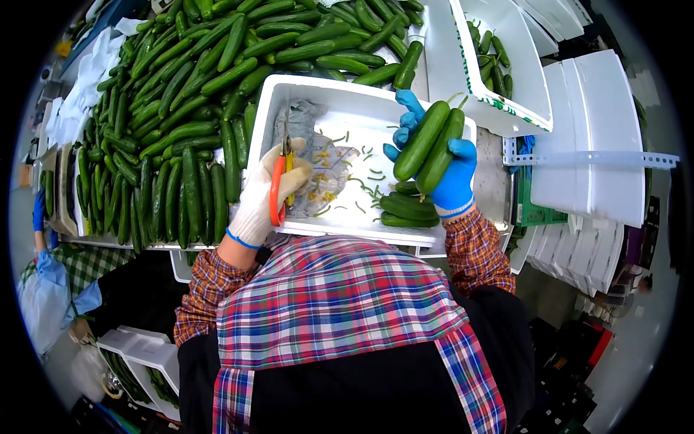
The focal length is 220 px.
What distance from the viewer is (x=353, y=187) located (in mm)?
465

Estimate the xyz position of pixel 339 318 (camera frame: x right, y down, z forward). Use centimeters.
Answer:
(-0.7, 9.5, 19.8)

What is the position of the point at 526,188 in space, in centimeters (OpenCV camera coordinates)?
(55.0, -9.2, 51.1)

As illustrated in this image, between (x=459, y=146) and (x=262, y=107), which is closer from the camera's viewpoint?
(x=459, y=146)

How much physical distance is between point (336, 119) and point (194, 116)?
0.314 metres

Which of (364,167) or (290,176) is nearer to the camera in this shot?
(290,176)

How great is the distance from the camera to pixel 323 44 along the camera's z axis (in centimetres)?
34.3

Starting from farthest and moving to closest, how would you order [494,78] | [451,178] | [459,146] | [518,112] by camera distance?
[494,78] > [518,112] > [451,178] > [459,146]

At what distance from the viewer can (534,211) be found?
0.535 m

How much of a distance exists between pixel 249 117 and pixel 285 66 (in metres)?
0.155

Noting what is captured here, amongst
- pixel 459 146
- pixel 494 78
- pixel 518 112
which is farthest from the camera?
pixel 494 78

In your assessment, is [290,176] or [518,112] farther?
[518,112]

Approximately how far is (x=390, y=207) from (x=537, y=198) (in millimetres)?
520

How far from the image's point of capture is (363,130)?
1.486 feet

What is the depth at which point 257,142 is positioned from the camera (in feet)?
1.063

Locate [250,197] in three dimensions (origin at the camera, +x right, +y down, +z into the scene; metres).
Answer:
(-0.131, -0.029, 0.281)

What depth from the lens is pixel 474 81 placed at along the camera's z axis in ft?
0.987

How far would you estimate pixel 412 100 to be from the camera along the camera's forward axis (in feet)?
0.878

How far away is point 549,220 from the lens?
532mm

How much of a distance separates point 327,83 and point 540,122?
1.573 feet

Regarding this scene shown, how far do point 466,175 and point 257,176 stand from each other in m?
0.299

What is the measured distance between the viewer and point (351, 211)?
1.537 ft

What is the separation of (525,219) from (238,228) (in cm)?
74.9
